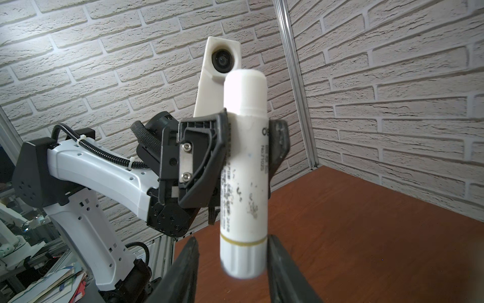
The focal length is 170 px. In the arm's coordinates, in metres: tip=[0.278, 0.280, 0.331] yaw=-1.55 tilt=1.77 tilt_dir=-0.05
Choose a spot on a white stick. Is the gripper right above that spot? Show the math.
White stick: pixel (244, 178)
Going straight down, the gripper lands at: (229, 245)
Error right in the picture: about 0.020 m
Error up in the picture: about -0.005 m, after correcting for the viewing angle (in raw pixels, the point is above the landing spot)
Picture right, in the arm's axes = (cos(yaw), sin(yaw)) = (cos(-1.55), sin(-1.55)) = (0.021, -1.000)
Picture up, in the arm's axes = (-sin(yaw), cos(yaw)) = (1.000, 0.021)
Move = error right * picture right + error up * picture up = 0.020 * (0.021, -1.000) + (-0.005) * (1.000, 0.021) = (-0.005, -0.020) m
Goal = tip + move = (0.278, 0.280) + (-0.005, -0.020) = (0.273, 0.260) m
Distance to move = sqrt((-0.005)^2 + (-0.020)^2) = 0.021 m
Lined up (within 0.02 m)? 0.021 >= 0.02, so no
